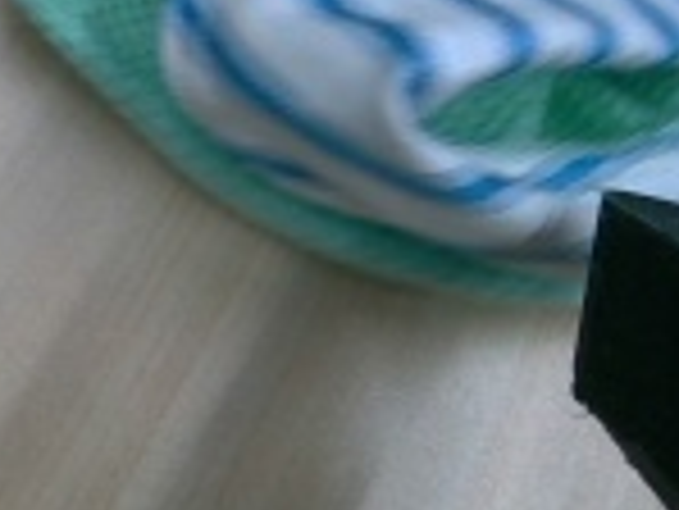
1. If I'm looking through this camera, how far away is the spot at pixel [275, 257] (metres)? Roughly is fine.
0.14
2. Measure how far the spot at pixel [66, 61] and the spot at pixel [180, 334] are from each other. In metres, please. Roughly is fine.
0.05
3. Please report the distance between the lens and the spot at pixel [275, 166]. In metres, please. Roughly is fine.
0.14
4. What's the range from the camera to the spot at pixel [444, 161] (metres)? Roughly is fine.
0.13
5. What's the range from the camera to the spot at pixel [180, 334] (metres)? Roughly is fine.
0.14
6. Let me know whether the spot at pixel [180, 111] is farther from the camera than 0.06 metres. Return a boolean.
True
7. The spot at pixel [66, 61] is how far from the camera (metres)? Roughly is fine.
0.14
